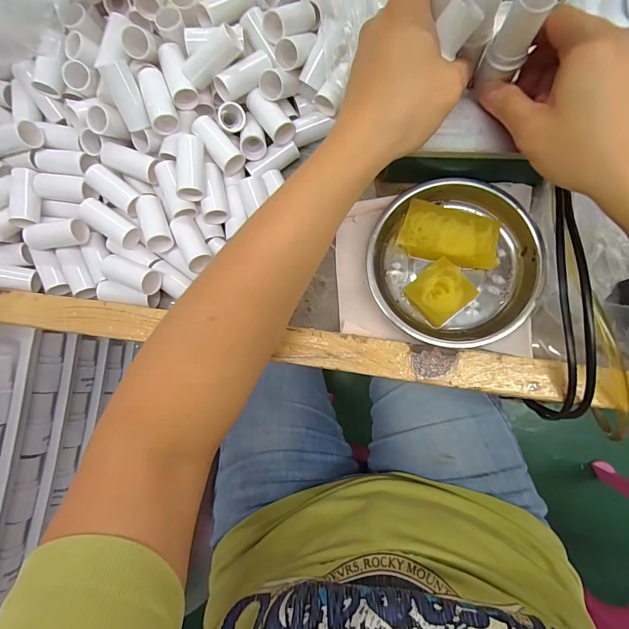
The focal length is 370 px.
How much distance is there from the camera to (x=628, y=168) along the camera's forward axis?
197 mm

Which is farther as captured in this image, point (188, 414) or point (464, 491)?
point (464, 491)

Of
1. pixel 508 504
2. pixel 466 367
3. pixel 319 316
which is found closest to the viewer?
pixel 466 367

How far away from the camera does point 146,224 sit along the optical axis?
0.970 ft

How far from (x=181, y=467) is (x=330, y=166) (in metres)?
0.190

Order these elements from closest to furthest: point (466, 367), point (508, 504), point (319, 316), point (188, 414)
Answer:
point (188, 414)
point (466, 367)
point (319, 316)
point (508, 504)

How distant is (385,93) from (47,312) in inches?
12.05

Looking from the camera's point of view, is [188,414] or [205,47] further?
[205,47]

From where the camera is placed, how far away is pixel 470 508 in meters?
0.339

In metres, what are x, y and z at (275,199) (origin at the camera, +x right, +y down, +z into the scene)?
(-0.024, -0.070, 0.225)

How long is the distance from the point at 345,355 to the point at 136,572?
0.579ft

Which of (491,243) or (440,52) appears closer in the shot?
(440,52)

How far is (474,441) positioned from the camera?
14.76 inches

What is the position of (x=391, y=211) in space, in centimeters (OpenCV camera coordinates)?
(6.2, -8.3, 29.7)

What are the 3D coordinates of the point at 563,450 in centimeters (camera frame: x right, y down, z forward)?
(56.3, 30.7, 83.5)

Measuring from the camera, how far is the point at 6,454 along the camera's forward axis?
12.15 inches

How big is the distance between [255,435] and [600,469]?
0.833 meters

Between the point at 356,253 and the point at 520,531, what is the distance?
29.4 cm

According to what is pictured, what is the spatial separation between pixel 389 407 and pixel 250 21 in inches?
15.28

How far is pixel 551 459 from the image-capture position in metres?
0.841

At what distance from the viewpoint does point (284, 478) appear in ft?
1.317

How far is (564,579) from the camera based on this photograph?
33.0 cm

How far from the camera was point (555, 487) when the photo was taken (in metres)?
0.862
